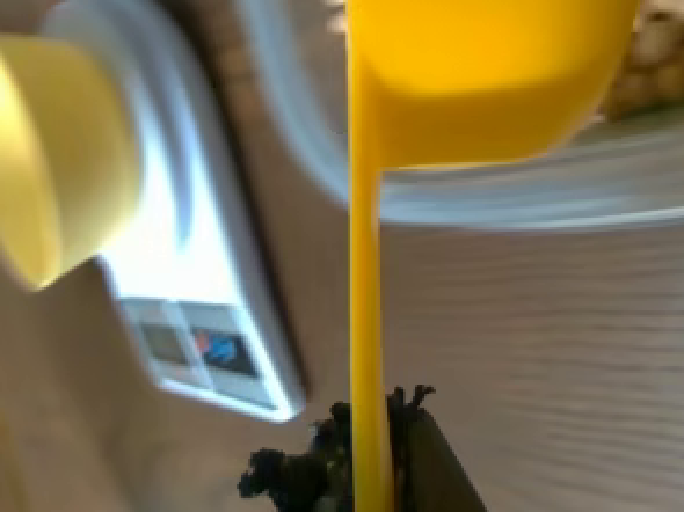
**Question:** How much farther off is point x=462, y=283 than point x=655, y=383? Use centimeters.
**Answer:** Depth difference is 5 centimeters.

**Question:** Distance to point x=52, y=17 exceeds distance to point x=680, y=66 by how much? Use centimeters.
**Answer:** About 23 centimeters.

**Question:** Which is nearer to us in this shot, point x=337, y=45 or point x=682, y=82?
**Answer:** The closer one is point x=682, y=82.

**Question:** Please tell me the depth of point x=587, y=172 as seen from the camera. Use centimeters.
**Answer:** The camera is 12 centimeters from point x=587, y=172.

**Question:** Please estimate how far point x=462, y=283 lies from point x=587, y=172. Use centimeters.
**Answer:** Somewhere around 13 centimeters.

